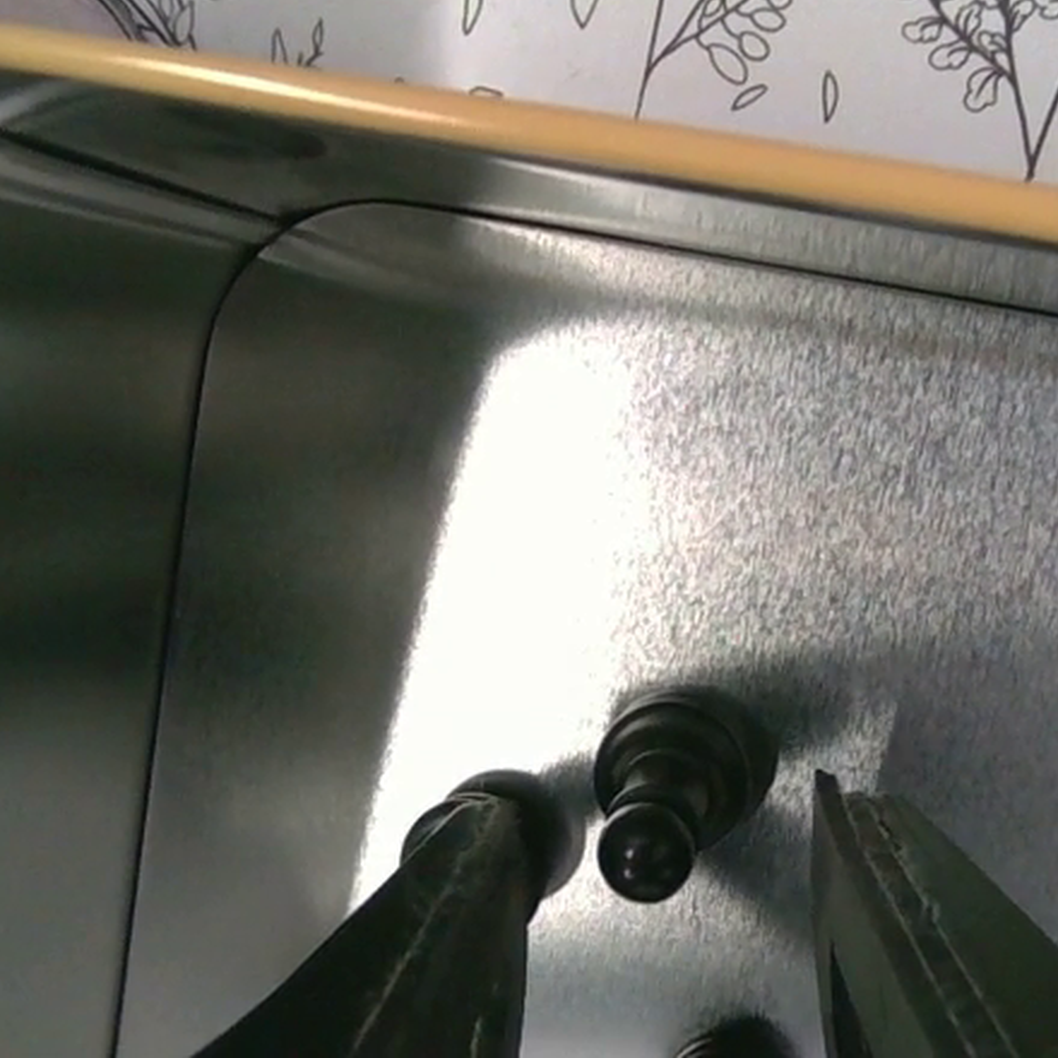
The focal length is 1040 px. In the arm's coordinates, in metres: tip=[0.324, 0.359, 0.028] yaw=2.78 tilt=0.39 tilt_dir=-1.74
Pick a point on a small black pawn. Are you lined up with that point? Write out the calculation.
Small black pawn: pixel (688, 756)
Where the gripper would land: (688, 856)
Gap right in the image ≈ -0.001 m
Gap up in the image ≈ 0.007 m
Image right, in the arm's axes = (cos(yaw), sin(yaw)) = (cos(2.78), sin(2.78)) = (-0.935, 0.354)
Image up, in the arm's axes = (-sin(yaw), cos(yaw)) = (-0.354, -0.935)
Move = gap right × image right + gap up × image up = -0.001 × (-0.935, 0.354) + 0.007 × (-0.354, -0.935) = (-0.002, -0.007) m
Goal = tip + move = (0.324, 0.359) + (-0.002, -0.007) = (0.322, 0.352) m
Distance to move = √((-0.002)² + (-0.007)²) = 0.007 m
Lined up (within 0.02 m)? 0.007 < 0.02, so yes
